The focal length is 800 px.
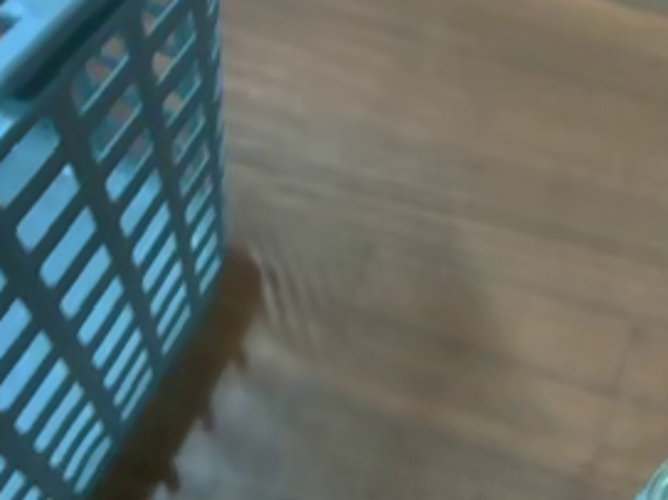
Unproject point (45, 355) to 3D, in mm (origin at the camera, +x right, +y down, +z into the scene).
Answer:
(-93, 35, 286)

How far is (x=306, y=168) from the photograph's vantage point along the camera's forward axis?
53.1 centimetres

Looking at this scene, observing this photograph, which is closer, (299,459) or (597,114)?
(299,459)

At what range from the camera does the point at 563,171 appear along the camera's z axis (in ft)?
1.721

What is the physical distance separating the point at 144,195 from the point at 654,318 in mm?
308

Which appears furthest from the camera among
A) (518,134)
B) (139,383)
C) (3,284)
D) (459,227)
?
(518,134)

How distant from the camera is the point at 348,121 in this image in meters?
0.551

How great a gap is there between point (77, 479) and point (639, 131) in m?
0.411

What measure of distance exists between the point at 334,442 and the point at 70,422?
0.484 ft

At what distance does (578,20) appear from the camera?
23.69 inches

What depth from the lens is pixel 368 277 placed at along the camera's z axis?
1.594ft

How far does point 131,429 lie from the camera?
0.440 meters

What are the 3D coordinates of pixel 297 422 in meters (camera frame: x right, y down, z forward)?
(-0.018, 0.093, 0.439)

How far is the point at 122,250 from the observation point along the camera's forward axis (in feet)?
1.019

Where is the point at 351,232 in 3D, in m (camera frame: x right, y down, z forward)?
(0.012, -0.010, 0.503)

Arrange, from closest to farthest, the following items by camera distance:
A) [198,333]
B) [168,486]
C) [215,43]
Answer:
[215,43], [168,486], [198,333]

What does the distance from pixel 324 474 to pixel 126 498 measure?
9.7 cm

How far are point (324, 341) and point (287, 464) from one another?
0.073 metres

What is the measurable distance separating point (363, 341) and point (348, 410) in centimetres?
4.2

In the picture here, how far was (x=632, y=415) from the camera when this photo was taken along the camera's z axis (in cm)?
43.0

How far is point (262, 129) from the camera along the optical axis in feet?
1.801

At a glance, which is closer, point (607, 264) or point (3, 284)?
point (3, 284)

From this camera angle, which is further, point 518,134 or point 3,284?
point 518,134
